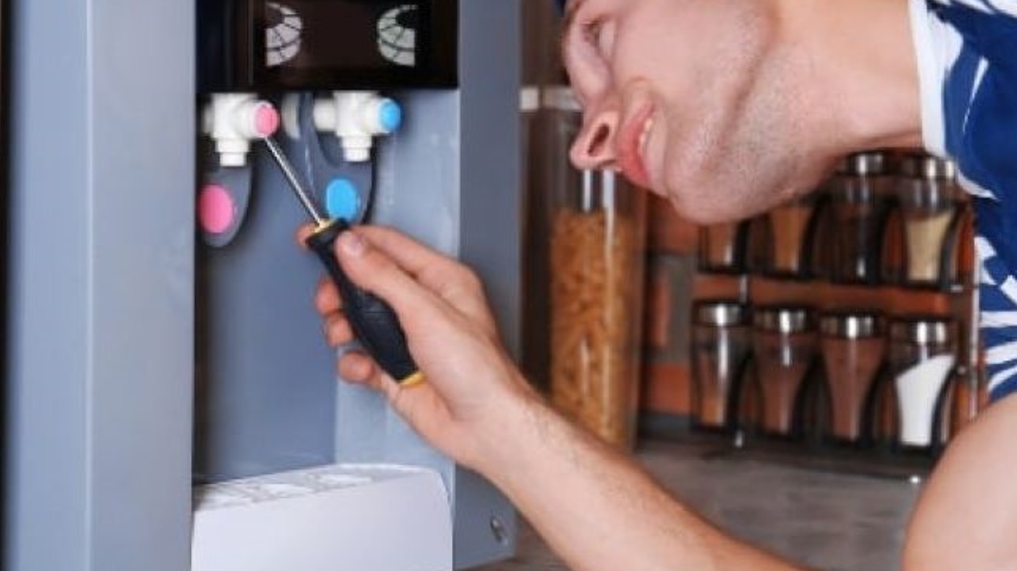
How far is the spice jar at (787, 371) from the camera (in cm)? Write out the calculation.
Opposite edges: (784, 305), (784, 437)
Real span ≈ 11.2 cm
Span in pixels = 437 - 305 = 132 px
Focal length ≈ 4460 px
Depth = focal length * real span / span in pixels = 4460 * 11.2 / 132 = 378.4 cm
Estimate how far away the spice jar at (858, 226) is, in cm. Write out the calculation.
Opposite edges: (858, 154), (858, 282)
Real span ≈ 10.9 cm
Span in pixels = 282 - 154 = 128 px
Depth = focal length * real span / span in pixels = 4460 * 10.9 / 128 = 379.8 cm
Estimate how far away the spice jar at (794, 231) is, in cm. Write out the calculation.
Opposite edges: (798, 199), (782, 275)
Real span ≈ 6.7 cm
Span in pixels = sqrt((798 - 782)^2 + (275 - 199)^2) = 78 px
Depth = focal length * real span / span in pixels = 4460 * 6.7 / 78 = 383.1 cm
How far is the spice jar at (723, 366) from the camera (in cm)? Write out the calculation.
Opposite edges: (721, 300), (718, 432)
Real span ≈ 11.5 cm
Span in pixels = sqrt((721 - 718)^2 + (432 - 300)^2) = 132 px
Depth = focal length * real span / span in pixels = 4460 * 11.5 / 132 = 388.6 cm
